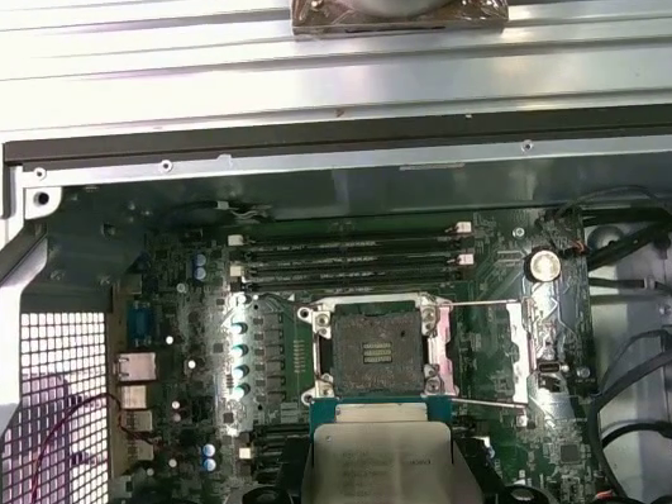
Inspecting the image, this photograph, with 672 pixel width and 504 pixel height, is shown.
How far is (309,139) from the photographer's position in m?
0.192

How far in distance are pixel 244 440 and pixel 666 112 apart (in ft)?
0.923

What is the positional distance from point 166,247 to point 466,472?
26.7 centimetres

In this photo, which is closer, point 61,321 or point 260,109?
point 61,321

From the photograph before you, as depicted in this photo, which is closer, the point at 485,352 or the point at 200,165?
the point at 200,165

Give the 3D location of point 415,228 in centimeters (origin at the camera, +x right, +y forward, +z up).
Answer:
(5.3, 33.4, 1.5)

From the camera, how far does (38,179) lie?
0.198 m

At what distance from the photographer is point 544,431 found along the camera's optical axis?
0.319 metres

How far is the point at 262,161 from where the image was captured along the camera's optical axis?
193 millimetres

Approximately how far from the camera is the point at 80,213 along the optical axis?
0.234 m

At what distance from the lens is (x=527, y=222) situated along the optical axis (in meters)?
0.333

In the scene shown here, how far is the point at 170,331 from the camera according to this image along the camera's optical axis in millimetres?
337

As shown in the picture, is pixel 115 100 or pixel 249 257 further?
pixel 115 100

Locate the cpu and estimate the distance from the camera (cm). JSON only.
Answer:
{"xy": [384, 484], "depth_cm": 15.4}

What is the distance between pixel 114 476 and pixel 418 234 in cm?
23.9

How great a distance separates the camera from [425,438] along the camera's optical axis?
15.6 cm

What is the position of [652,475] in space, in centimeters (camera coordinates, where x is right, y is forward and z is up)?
(21.3, 32.4, -15.0)

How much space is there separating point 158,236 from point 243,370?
0.108m
